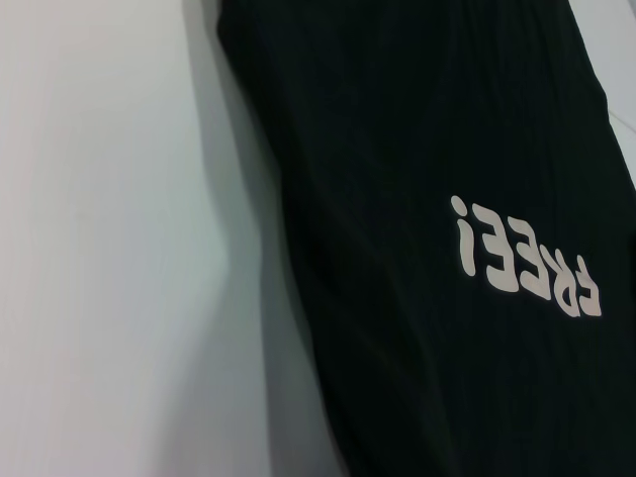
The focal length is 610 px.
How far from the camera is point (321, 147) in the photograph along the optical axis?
26.4cm

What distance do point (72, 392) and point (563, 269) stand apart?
0.343 m

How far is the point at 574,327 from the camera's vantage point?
0.394m

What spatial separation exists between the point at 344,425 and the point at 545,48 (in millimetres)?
468

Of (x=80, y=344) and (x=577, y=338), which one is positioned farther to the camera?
(x=577, y=338)

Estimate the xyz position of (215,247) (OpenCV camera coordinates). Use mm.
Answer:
(-36, 3, 217)

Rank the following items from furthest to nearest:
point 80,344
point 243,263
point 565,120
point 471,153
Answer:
point 565,120, point 471,153, point 243,263, point 80,344

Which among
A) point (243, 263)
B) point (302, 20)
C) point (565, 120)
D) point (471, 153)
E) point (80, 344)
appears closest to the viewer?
point (80, 344)

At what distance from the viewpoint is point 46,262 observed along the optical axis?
0.173m

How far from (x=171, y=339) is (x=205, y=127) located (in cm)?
8.7

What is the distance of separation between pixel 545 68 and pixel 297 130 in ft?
1.242

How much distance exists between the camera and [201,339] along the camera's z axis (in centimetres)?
19.9

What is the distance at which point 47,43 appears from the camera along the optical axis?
0.201 m

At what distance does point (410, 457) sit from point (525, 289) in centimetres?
18.1

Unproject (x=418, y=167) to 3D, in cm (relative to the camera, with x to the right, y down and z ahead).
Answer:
(5.4, -3.8, 33.1)

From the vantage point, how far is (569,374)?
36.5 centimetres

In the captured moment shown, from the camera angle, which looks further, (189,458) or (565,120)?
(565,120)

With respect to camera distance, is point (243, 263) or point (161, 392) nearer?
point (161, 392)

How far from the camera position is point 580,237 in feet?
1.515

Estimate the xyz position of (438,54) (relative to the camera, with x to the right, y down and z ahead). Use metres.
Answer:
(0.078, -0.120, 0.404)

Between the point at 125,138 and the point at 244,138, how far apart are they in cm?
5.4

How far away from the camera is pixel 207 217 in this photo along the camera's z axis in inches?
8.66

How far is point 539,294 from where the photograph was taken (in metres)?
0.377
